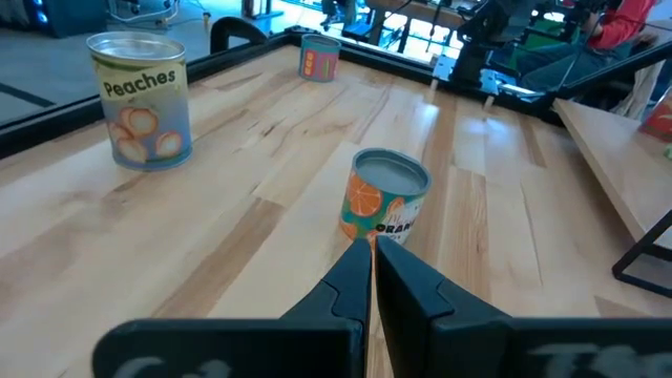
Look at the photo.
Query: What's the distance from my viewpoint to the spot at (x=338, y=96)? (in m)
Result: It's 0.528 m away.
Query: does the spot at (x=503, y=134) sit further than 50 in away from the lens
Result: no
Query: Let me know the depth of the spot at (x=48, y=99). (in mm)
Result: Approximately 1938 mm.
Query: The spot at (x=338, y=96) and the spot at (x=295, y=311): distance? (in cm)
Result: Around 49.7 cm.
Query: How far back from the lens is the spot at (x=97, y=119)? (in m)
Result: Close to 0.347 m.
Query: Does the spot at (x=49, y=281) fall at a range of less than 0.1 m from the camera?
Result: no
